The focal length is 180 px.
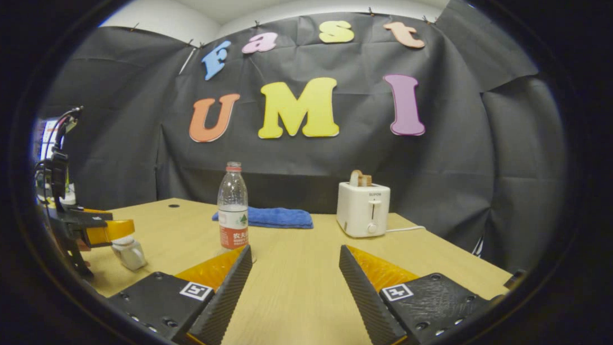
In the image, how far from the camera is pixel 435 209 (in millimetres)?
571

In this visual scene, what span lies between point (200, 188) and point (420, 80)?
1.19 meters

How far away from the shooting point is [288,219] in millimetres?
584

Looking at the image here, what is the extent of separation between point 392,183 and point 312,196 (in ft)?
1.06

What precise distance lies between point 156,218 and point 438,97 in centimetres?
122.9

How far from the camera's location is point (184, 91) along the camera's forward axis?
898 mm

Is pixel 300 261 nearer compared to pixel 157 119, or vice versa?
pixel 300 261

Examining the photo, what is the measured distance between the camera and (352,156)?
655mm

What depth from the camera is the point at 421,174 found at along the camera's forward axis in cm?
58.7

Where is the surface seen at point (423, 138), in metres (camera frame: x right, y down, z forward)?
(0.451, -0.142, 0.567)

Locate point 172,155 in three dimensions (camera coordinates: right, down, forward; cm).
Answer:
(-79.6, -11.1, 84.3)

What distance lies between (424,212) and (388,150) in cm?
32.5

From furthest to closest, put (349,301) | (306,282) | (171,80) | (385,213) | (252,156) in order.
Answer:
(171,80) > (252,156) > (385,213) > (306,282) > (349,301)

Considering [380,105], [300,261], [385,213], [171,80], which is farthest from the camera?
[171,80]

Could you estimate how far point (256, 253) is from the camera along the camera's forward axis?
37.0 cm

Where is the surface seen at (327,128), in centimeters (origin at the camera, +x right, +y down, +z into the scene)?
(8.3, -19.5, 68.5)

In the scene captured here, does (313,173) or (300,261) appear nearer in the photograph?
(300,261)

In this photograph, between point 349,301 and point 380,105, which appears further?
point 380,105

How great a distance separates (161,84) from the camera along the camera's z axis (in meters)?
0.81

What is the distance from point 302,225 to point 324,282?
30.3 centimetres

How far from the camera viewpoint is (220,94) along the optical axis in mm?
825

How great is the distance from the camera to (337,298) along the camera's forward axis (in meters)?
0.21

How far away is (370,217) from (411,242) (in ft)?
0.50
